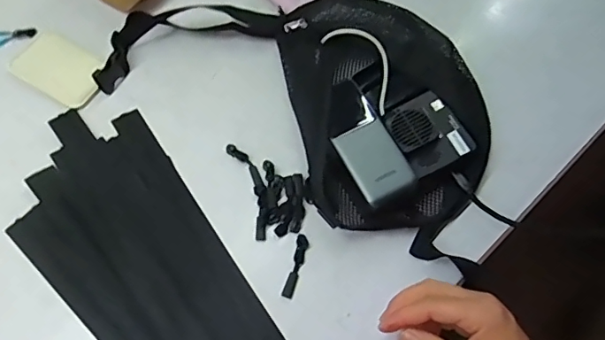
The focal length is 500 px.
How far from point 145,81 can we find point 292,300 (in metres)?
0.29

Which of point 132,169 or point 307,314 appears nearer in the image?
point 307,314

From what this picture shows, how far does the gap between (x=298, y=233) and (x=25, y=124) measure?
30.4 centimetres

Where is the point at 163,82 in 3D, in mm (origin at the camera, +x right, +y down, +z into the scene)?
(-153, -96, 549)

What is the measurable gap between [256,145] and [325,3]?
0.578ft

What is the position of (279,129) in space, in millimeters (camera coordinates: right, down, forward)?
(-25, -42, 521)

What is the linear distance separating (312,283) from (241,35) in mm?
287

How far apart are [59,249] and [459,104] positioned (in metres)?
0.41

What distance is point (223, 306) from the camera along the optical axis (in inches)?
17.33

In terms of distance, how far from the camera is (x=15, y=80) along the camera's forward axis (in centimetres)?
53.5

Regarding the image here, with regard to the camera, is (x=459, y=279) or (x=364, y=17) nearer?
(x=459, y=279)

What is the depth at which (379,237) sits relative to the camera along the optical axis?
0.47 m

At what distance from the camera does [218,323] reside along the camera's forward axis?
431 millimetres

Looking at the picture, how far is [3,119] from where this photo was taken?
0.51 m

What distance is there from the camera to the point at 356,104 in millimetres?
481

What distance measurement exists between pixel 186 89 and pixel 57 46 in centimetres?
15.6

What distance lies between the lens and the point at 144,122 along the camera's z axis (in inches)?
20.77

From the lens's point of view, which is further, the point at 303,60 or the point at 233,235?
the point at 303,60

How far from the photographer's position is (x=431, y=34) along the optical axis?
55.3cm

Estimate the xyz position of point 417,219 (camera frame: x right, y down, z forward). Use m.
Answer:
(0.111, 0.048, 0.483)

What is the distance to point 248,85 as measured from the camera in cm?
54.4
